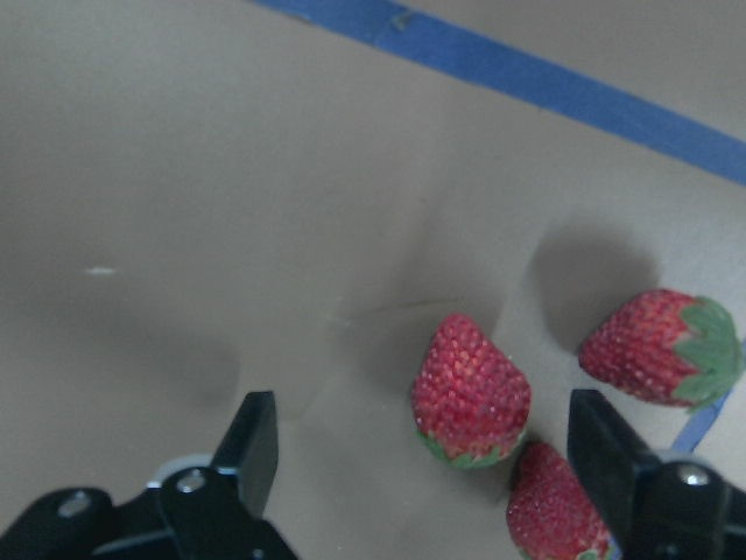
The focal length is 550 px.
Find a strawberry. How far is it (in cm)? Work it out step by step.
Location: (470, 393)
Edges: (425, 358), (512, 449)
Span in pixels = sqrt((512 - 425)^2 + (449 - 358)^2) = 126 px
Actual span: about 3.1 cm
Distance = focal length * actual span / span in pixels = 550 * 3.1 / 126 = 13.5 cm
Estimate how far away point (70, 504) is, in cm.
9.5
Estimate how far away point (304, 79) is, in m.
0.120
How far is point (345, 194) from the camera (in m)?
0.132
